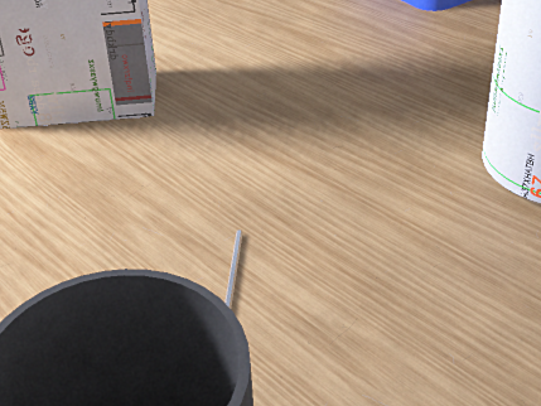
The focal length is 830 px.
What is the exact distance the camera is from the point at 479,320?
1.254 ft

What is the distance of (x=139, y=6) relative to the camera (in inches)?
18.97

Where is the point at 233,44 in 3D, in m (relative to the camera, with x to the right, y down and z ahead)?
(-0.027, -0.116, 0.605)

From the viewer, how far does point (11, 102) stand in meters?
0.51

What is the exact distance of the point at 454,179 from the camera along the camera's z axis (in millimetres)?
466

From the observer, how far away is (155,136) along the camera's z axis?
0.51 metres

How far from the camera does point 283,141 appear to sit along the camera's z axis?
1.645 ft

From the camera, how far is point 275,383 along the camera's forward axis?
0.36 m

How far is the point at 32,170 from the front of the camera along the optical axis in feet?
1.60

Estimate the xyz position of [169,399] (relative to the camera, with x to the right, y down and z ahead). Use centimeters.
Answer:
(-3.7, 7.1, 30.3)

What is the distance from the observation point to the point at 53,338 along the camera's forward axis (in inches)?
10.66
